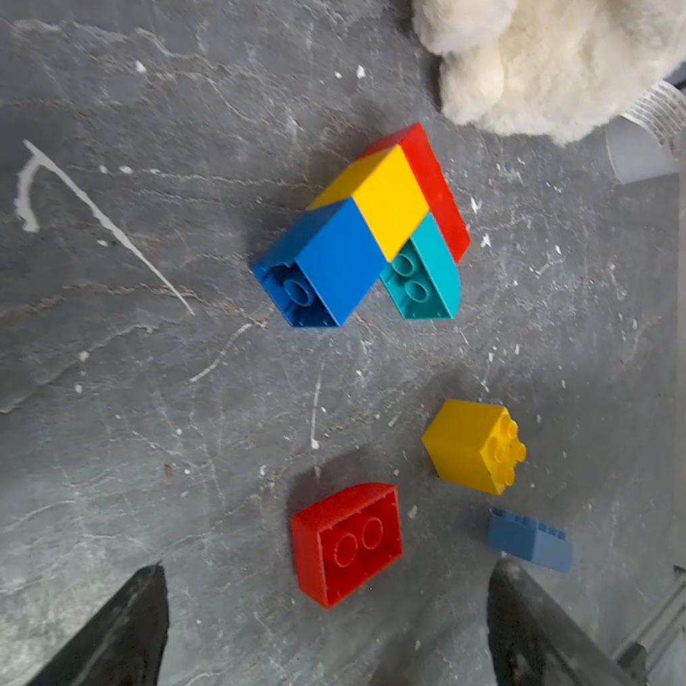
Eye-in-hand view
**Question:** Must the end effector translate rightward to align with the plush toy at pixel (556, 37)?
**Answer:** yes

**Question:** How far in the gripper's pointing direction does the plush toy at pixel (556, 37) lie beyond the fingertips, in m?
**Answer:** 0.213 metres

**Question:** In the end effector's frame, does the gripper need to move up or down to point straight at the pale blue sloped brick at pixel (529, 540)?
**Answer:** down

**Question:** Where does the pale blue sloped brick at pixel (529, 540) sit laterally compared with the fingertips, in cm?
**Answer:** 12.7 centimetres right

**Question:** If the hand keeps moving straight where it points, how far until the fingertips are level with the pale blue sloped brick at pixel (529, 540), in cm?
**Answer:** 13.6 centimetres

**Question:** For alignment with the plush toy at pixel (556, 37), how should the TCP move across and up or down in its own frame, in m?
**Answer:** 0.119 metres right, 0.113 metres up

